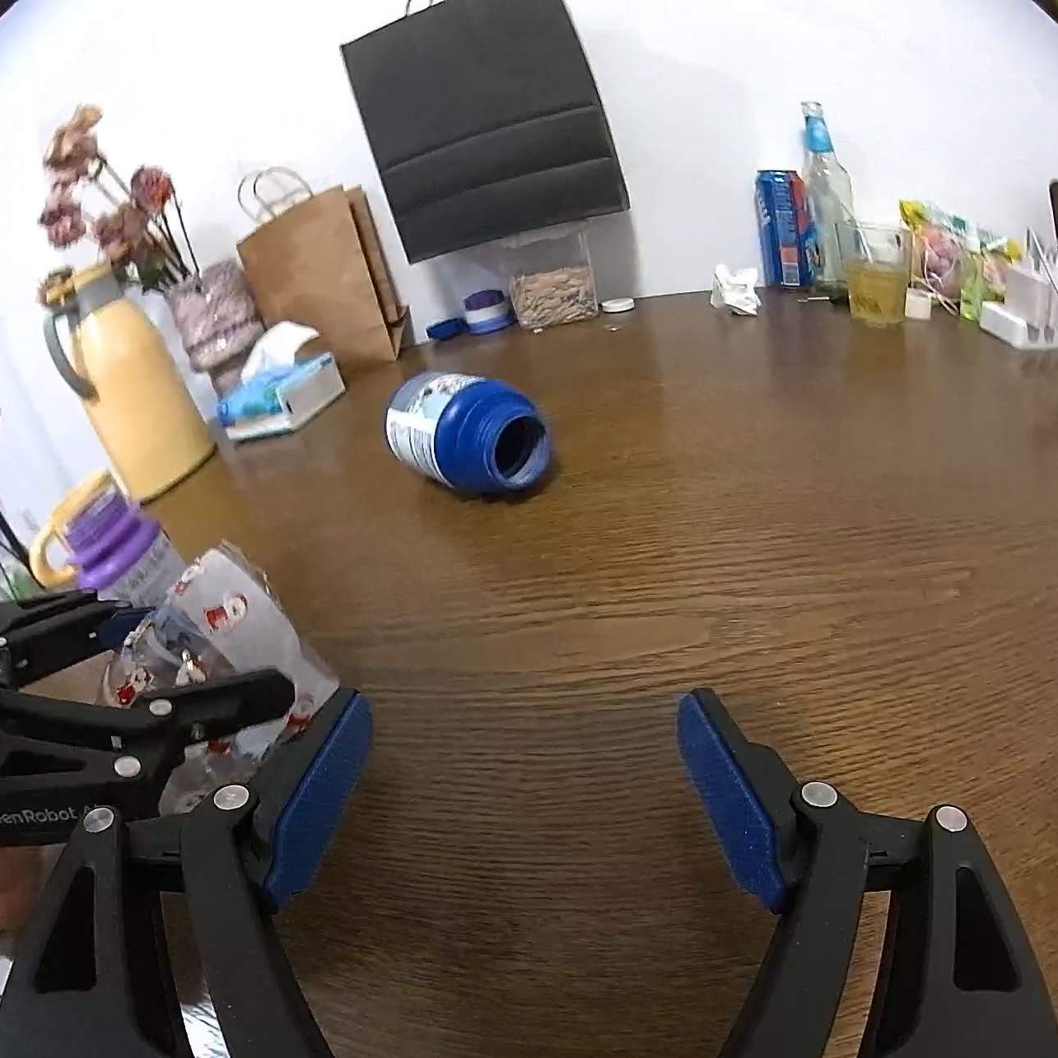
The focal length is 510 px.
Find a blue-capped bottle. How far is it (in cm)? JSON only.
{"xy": [471, 432], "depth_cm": 24.4}
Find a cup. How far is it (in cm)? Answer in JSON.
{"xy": [878, 254], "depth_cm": 36.9}
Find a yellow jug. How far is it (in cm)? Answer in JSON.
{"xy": [123, 373], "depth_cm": 42.2}
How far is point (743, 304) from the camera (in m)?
0.45
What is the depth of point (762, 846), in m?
0.06
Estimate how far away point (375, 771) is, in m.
0.16
